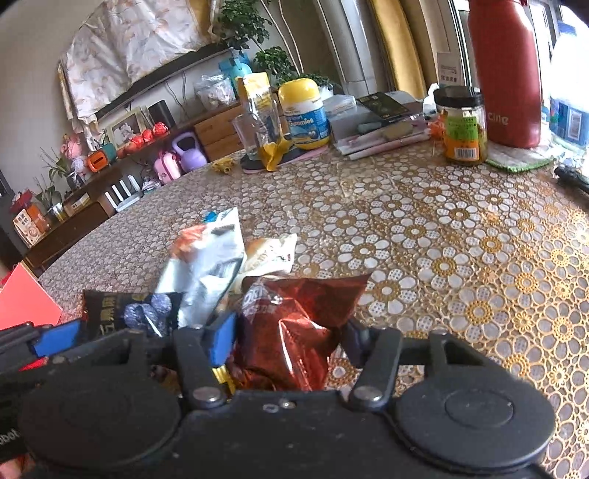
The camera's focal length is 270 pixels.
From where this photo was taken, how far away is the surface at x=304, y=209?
0.291 m
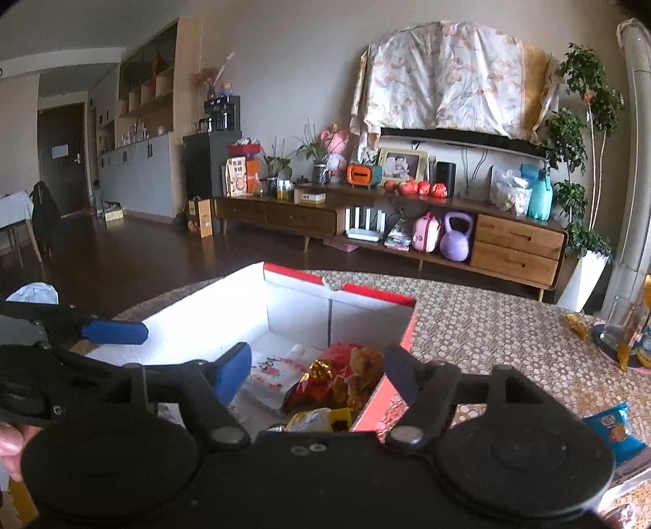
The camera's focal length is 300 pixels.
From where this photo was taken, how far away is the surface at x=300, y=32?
1.761 m
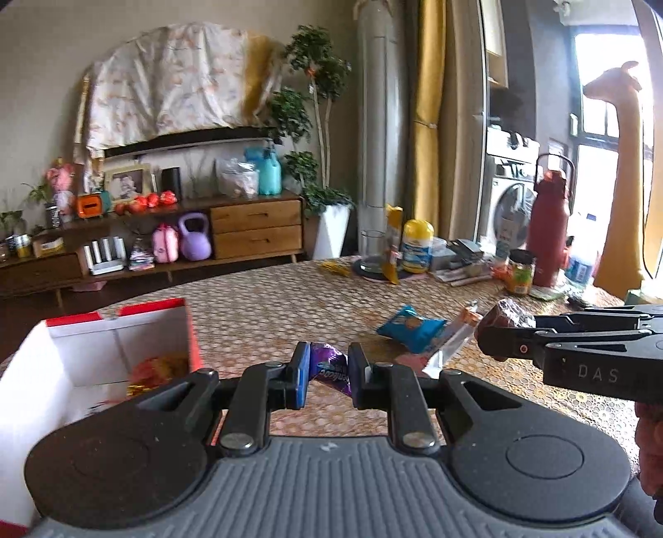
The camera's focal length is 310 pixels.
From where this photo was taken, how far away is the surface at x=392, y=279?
0.619 m
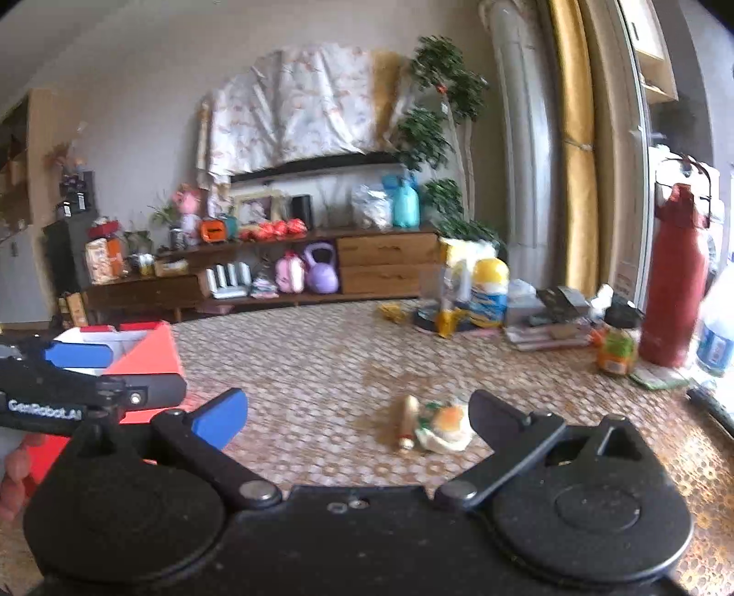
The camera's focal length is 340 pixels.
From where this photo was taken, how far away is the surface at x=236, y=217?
1.902 m
